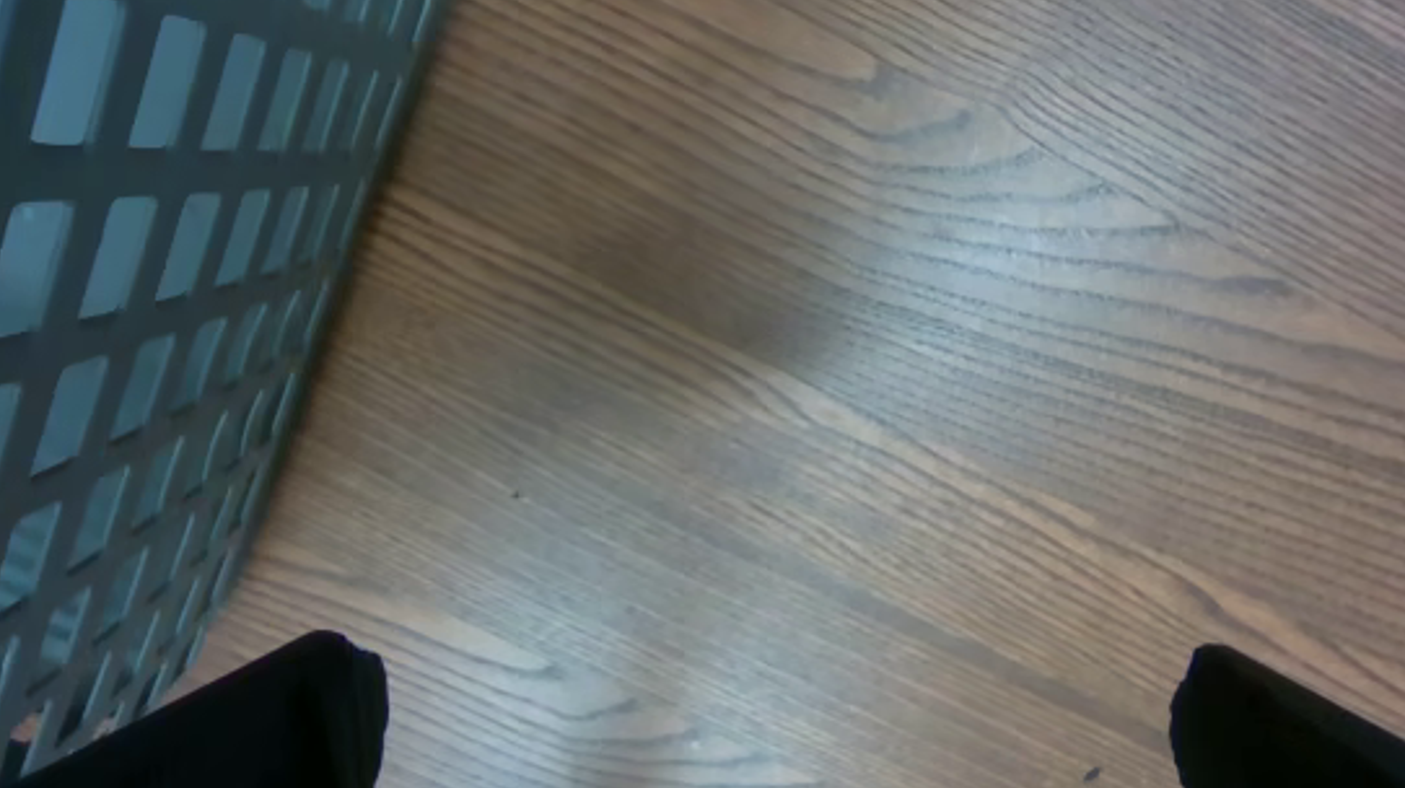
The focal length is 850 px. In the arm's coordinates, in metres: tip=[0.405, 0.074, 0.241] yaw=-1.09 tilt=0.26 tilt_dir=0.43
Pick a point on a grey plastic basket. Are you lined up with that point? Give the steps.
Grey plastic basket: at (182, 50)
Going straight down, the gripper lands at: (763, 347)
Gap right in the picture ≈ -0.112 m
Gap up in the picture ≈ 0.082 m
Picture right, in the arm's axes = (cos(yaw), sin(yaw)) = (cos(-1.09), sin(-1.09)) = (0.462, -0.887)
Picture up, in the arm's axes = (-sin(yaw), cos(yaw)) = (0.887, 0.462)
Move = gap right · picture right + gap up · picture up = -0.112 · (0.462, -0.887) + 0.082 · (0.887, 0.462) = (0.021, 0.137) m
Goal = tip + move = (0.405, 0.074) + (0.021, 0.137) = (0.426, 0.211) m
Length of the move = √(0.021² + 0.137²) = 0.139 m
Lined up (within 0.02 m)? 0.139 ≥ 0.02, so no
